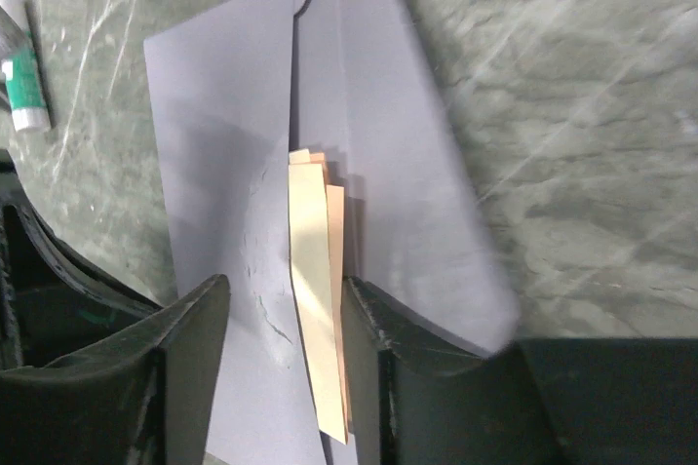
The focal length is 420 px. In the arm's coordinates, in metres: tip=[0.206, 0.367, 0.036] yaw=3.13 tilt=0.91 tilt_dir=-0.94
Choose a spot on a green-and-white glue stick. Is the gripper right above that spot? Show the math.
Green-and-white glue stick: at (30, 114)
Going straight down, the gripper lands at: (312, 274)
Offset right in the image ≈ -0.205 m
Offset up in the image ≈ 0.069 m
Image right, in the arm's axes = (cos(yaw), sin(yaw)) = (cos(3.13), sin(3.13)) = (-1.000, 0.012)
Image up, in the arm's axes = (-sin(yaw), cos(yaw)) = (-0.012, -1.000)
Move = offset right · image right + offset up · image up = -0.205 · (-1.000, 0.012) + 0.069 · (-0.012, -1.000) = (0.204, -0.071) m
Goal = tip + move = (0.206, 0.367) + (0.204, -0.071) = (0.410, 0.296) m
Length of the move = √(0.204² + (-0.071)²) = 0.216 m
Lined up (within 0.02 m)? 0.216 ≥ 0.02, so no
